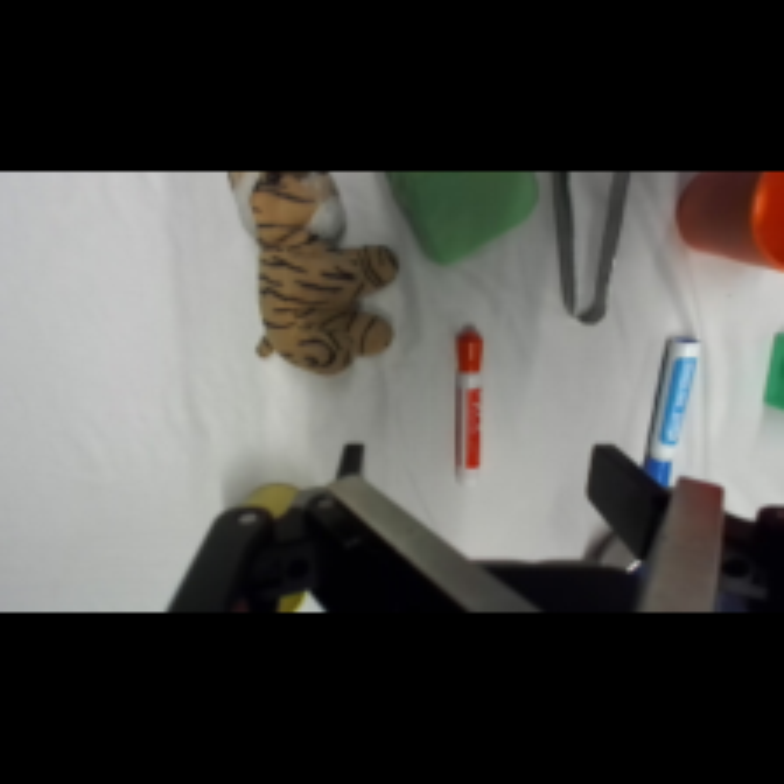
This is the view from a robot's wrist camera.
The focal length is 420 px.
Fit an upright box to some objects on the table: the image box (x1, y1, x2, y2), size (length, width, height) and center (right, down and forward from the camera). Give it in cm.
1. tiger plush toy: [231, 172, 399, 374]; [11.2, 8.9, 7.5]; [-4.4, -7.5, 27.0] cm

